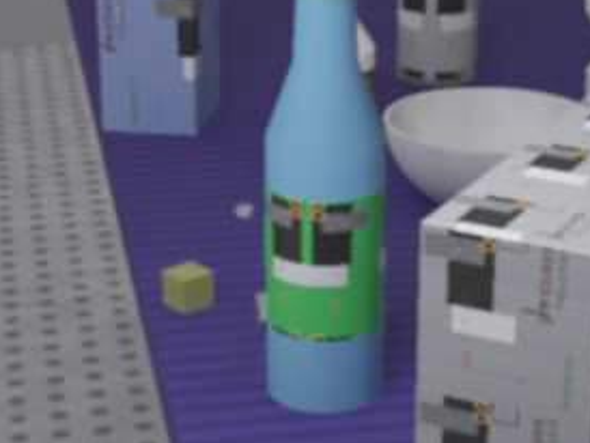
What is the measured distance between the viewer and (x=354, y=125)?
31.99 inches

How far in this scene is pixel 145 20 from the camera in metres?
1.25

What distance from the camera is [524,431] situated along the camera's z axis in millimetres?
569

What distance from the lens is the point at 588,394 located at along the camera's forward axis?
1.812 ft

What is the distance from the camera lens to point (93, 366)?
2.64 m

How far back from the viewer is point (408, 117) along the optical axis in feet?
3.84

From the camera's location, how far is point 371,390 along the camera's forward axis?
86.8cm

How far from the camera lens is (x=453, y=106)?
119.3 centimetres
